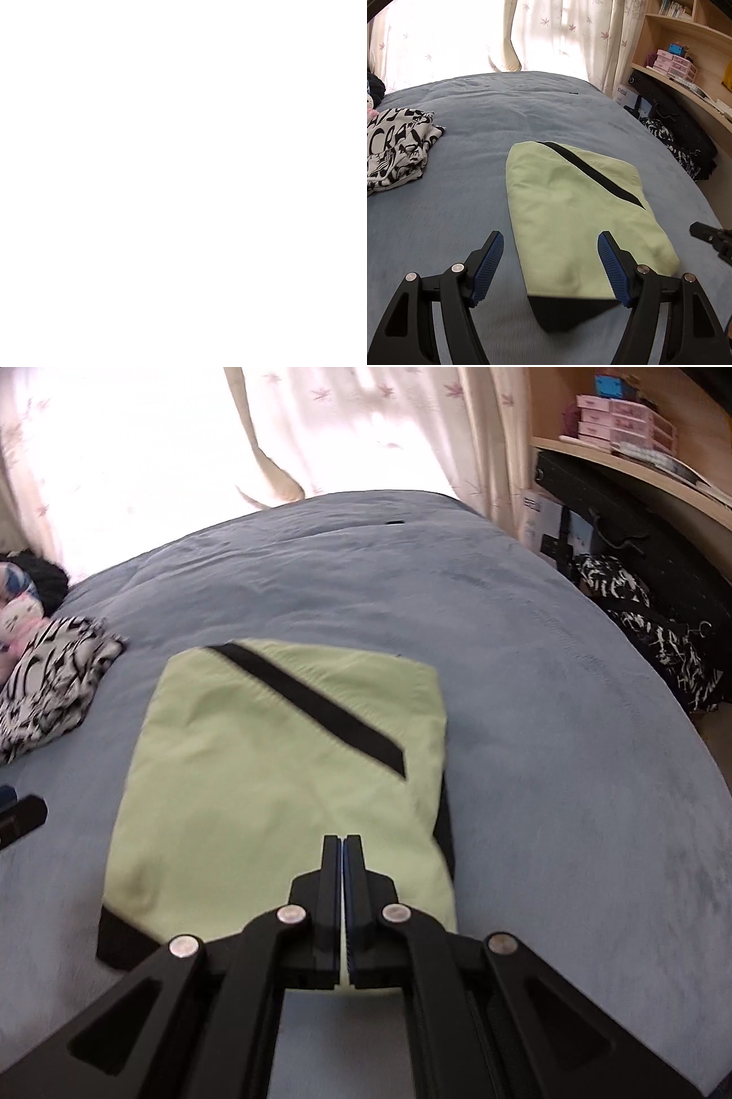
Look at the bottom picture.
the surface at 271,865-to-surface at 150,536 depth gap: 0.712 m
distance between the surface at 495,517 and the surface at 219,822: 1.270 m
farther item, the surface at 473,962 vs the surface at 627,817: The surface at 627,817
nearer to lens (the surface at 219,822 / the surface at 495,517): The surface at 219,822
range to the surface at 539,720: 0.311 m
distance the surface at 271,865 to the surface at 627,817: 0.296 m
